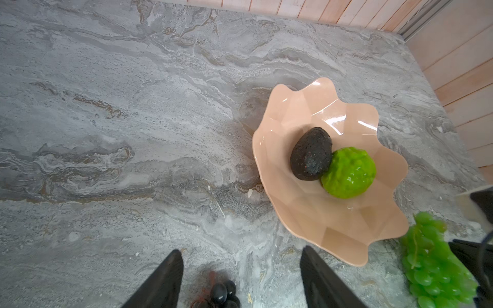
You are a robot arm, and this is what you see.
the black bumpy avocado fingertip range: 0.187 m
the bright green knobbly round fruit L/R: right
